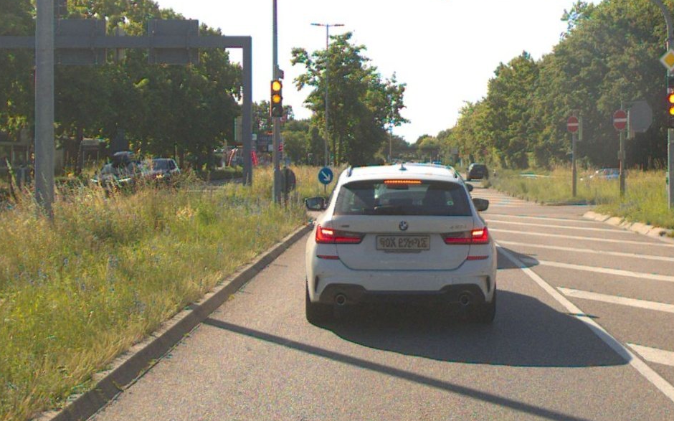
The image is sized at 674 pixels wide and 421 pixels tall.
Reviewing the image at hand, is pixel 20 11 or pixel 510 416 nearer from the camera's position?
pixel 510 416

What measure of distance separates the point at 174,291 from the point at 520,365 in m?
3.88

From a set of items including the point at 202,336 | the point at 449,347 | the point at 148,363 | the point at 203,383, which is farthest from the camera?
the point at 202,336

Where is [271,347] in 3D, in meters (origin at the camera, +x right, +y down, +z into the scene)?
(-0.54, 1.08, 9.74)

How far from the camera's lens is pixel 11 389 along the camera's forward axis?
6853 millimetres

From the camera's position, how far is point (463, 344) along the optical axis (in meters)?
9.97

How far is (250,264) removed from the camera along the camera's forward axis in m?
16.3

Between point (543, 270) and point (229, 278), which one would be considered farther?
point (543, 270)

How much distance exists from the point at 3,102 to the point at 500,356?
187 feet

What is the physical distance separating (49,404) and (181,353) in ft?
8.24

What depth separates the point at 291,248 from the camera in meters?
20.1

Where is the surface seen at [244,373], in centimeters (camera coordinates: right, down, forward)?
(-67, 113, 860)

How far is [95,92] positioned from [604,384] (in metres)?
70.6

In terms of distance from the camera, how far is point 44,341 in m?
8.15

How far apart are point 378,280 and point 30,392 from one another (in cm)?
398

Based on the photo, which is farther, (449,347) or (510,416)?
(449,347)

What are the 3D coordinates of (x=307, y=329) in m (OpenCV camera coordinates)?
(-0.27, 1.05, 10.77)

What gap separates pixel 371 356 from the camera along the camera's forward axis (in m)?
9.29

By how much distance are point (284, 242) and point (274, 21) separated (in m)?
27.5

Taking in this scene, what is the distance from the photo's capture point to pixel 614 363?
8.87 m

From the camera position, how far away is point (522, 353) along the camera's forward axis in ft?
32.6

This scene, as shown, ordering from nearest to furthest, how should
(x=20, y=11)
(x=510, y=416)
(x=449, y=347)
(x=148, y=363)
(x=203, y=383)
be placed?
(x=510, y=416) → (x=203, y=383) → (x=148, y=363) → (x=449, y=347) → (x=20, y=11)

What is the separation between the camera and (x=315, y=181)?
158ft
